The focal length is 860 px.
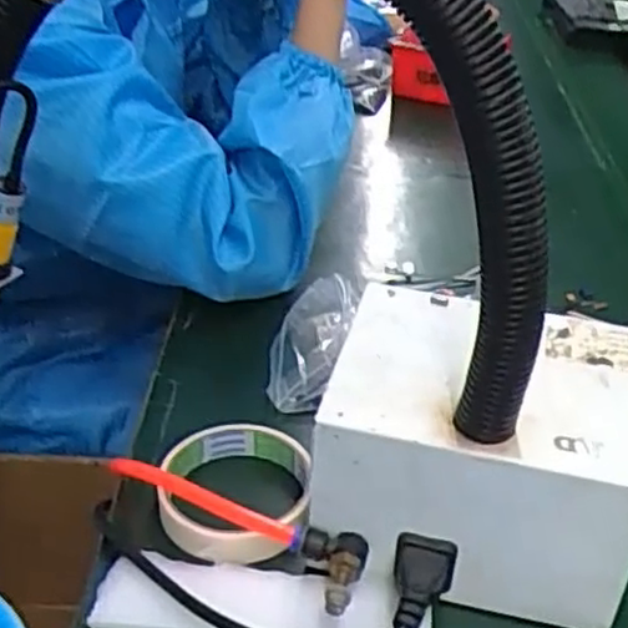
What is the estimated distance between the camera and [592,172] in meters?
0.834

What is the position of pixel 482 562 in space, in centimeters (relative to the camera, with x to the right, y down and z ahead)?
(8.2, 12.1, 42.0)

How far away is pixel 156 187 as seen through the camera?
0.582 m

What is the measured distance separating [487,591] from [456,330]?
0.438 feet

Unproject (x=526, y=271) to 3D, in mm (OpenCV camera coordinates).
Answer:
(87, -18, 349)

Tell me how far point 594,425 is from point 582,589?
0.080m

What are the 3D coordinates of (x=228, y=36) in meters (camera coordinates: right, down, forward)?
(-0.082, -0.266, 0.823)

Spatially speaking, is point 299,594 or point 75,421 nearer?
point 299,594

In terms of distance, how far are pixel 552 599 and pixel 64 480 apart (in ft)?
1.611

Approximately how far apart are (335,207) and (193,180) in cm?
22.8

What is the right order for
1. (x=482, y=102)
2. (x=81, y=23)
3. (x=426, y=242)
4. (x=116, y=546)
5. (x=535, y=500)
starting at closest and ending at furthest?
(x=482, y=102), (x=535, y=500), (x=116, y=546), (x=81, y=23), (x=426, y=242)

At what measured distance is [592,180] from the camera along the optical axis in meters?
0.822

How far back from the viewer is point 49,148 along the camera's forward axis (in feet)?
1.858

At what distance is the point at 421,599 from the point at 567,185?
20.77 inches

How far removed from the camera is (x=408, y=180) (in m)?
0.865

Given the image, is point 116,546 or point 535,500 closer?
point 535,500

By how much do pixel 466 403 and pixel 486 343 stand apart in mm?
34

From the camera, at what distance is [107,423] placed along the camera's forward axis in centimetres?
80.6

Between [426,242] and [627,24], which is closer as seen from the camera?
[426,242]

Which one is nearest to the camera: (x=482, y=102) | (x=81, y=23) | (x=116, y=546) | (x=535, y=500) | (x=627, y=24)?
(x=482, y=102)

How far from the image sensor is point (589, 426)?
0.403m

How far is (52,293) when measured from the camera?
29.46 inches

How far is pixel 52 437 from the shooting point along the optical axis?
0.785 metres
